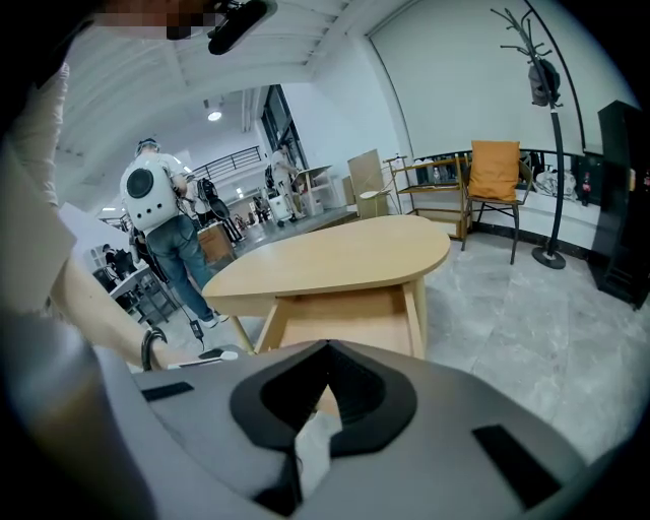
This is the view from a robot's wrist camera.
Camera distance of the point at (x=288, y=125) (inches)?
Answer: 133.3
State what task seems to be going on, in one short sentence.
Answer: The gripper seems to be working at the open drawer of a wooden table.
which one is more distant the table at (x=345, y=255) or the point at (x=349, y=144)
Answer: point at (x=349, y=144)
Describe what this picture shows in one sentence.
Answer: A wide-angle view over a grey gripper shows a light wooden table with an open drawer in a bright room, with people wearing white backpack-like gear, a chair with an orange cushion and a coat stand in the background.
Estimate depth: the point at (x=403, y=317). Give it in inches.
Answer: 12.6
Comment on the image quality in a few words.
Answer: Brightly lit, with fisheye distortion and dark corners.
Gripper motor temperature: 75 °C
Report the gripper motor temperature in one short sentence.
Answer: The gripper motor temperature is 75 °C.
